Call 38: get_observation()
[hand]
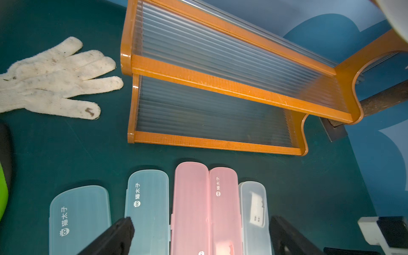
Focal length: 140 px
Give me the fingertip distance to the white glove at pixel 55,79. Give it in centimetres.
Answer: About 35.4 centimeters.
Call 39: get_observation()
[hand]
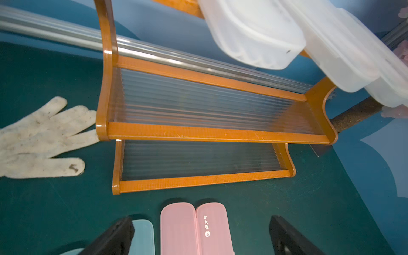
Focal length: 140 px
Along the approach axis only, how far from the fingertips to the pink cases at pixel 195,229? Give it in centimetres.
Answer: About 11.9 centimeters.
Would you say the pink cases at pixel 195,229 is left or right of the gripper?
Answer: Left.
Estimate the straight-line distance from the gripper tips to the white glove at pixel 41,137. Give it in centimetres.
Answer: About 36.0 centimeters.
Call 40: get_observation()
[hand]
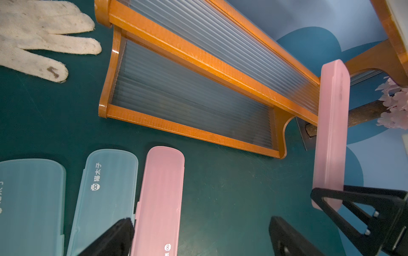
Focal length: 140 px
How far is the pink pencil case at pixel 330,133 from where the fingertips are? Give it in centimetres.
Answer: About 22.4 centimeters.
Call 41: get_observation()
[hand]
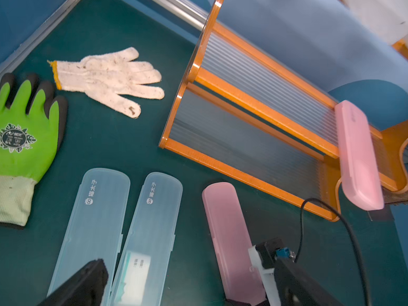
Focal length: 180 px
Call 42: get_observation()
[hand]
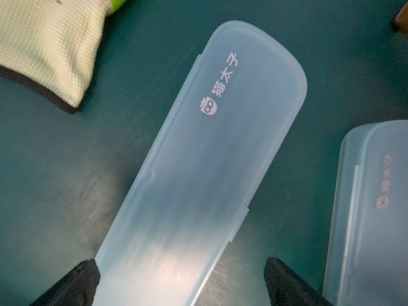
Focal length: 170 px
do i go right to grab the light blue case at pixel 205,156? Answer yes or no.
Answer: Yes.
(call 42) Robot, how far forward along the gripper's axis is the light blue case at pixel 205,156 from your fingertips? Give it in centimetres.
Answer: About 4.8 centimeters.
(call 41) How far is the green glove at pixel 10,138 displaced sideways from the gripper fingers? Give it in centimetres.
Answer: Left: 26.5 centimeters.
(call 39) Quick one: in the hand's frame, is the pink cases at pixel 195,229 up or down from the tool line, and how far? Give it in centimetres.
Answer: Down: 20.1 centimeters.
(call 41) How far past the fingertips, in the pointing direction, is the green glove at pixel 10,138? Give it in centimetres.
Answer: About 18.3 centimeters.
